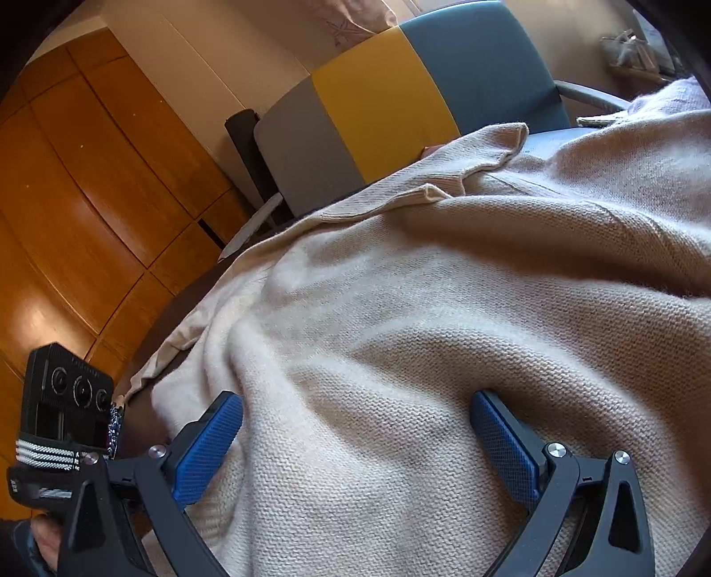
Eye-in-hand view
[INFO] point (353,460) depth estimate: 3.9 inches
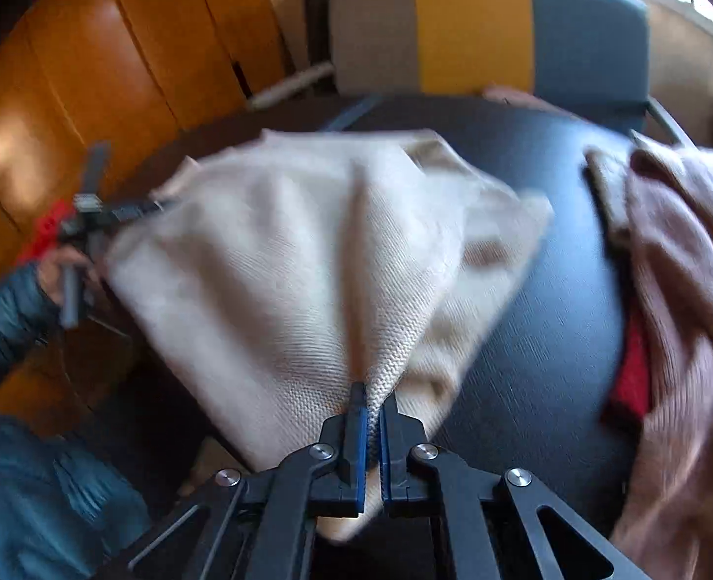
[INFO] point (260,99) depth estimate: 30.3 inches
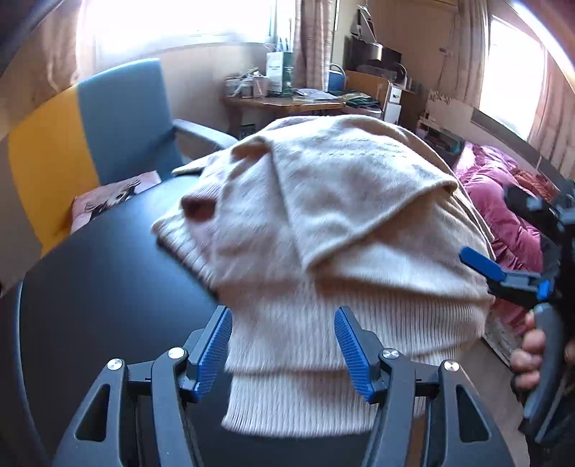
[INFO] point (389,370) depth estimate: 2.7 inches
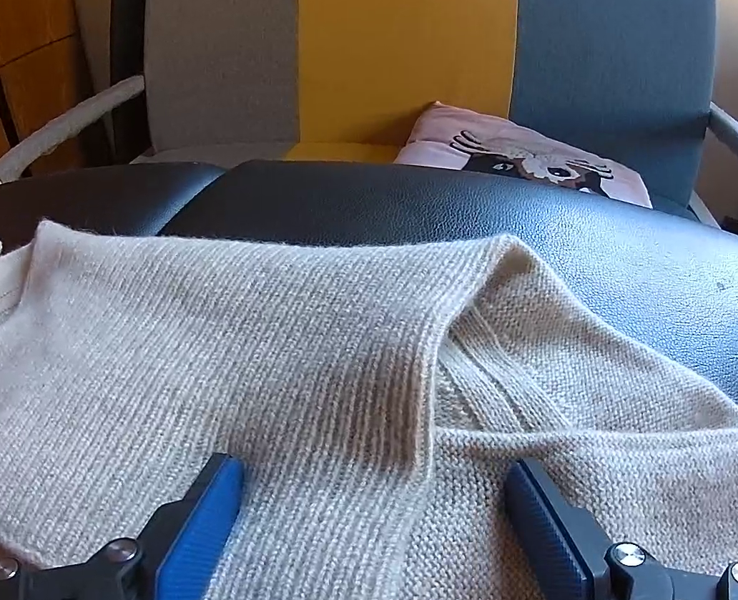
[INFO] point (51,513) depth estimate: 3.6 inches
